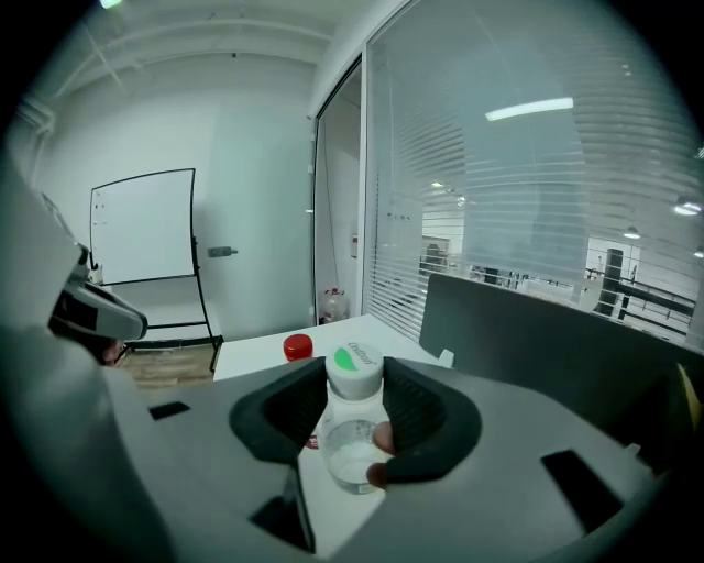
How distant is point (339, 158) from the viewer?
177.6 centimetres

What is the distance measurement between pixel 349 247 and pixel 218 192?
146.7 centimetres

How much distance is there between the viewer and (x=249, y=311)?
130.6 cm

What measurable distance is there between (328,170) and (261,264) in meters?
1.309

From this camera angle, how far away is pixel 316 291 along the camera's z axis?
5.409ft

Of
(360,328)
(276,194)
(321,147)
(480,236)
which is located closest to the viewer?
(480,236)

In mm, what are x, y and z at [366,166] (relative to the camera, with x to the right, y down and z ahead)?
(61, -504, 681)

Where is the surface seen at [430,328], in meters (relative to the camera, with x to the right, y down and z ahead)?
(0.224, 0.153, 0.444)

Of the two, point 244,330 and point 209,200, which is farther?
point 244,330

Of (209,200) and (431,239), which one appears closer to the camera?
(431,239)

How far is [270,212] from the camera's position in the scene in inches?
50.26

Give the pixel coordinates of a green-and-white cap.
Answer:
(353, 372)

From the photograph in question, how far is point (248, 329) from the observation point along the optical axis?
1.322m

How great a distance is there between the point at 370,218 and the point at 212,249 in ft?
3.903

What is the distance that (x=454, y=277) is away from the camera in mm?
375

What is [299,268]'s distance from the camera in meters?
1.525

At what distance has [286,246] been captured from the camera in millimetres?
1414

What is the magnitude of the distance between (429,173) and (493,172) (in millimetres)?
204
